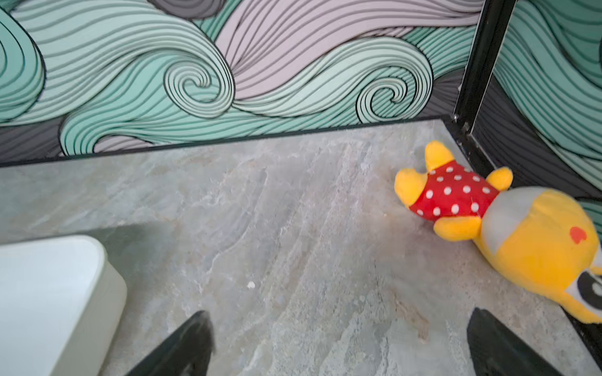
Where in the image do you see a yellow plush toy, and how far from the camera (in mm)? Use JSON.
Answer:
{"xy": [526, 238], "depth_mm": 222}

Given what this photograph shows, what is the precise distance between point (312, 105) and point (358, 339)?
374mm

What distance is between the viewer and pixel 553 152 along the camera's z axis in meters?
0.31

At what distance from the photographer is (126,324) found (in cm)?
30.7

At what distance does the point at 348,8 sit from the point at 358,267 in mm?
354

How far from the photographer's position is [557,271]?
0.21 m

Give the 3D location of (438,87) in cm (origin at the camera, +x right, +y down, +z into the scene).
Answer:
(26.2, -17.9, 47.5)

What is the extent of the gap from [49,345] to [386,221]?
370 millimetres

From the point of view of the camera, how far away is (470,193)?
0.28m

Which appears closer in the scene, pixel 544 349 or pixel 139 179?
pixel 544 349

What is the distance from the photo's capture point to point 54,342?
0.30 m

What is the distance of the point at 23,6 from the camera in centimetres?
41.8

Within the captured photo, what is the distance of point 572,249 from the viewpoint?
208 millimetres

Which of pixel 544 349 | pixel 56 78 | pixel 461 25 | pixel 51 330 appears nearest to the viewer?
pixel 544 349

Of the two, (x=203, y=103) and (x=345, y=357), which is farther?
(x=203, y=103)

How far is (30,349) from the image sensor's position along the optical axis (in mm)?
302

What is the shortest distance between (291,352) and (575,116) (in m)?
0.40

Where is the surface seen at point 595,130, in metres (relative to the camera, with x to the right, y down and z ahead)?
(0.323, -0.059, 0.254)
